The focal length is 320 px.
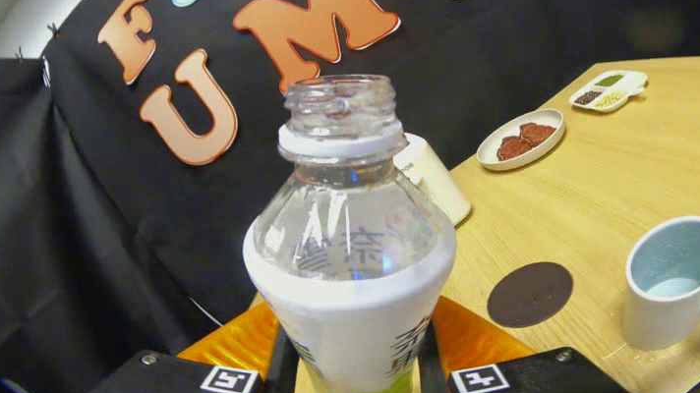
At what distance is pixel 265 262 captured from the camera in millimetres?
83

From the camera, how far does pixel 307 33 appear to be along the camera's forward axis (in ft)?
2.143

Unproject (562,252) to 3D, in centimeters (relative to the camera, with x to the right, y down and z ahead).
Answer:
(23.6, 8.1, 30.1)

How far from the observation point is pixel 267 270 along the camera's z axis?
82 millimetres

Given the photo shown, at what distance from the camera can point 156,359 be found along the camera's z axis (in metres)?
0.076

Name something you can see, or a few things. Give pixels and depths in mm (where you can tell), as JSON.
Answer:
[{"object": "bottle", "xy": [349, 254], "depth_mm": 77}, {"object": "oval dish", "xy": [520, 139], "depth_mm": 547}, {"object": "small divided tray", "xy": [609, 91], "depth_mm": 443}, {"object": "white cylindrical container", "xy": [433, 177], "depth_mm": 445}, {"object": "wooden table", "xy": [666, 165]}]

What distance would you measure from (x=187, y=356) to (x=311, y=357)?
44 millimetres

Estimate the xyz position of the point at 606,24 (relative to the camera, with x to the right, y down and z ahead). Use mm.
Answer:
(753, -543, 576)

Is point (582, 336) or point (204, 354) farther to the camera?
point (582, 336)

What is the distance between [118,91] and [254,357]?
3.234 ft

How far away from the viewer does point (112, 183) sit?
0.802m

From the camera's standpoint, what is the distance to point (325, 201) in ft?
0.265

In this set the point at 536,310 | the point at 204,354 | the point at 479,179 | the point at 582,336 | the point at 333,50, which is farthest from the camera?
the point at 333,50

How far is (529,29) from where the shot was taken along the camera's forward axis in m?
0.618

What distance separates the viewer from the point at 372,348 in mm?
88

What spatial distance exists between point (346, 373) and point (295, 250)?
0.065 meters

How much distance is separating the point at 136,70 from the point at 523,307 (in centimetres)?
103.6

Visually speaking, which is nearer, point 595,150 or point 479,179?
point 595,150
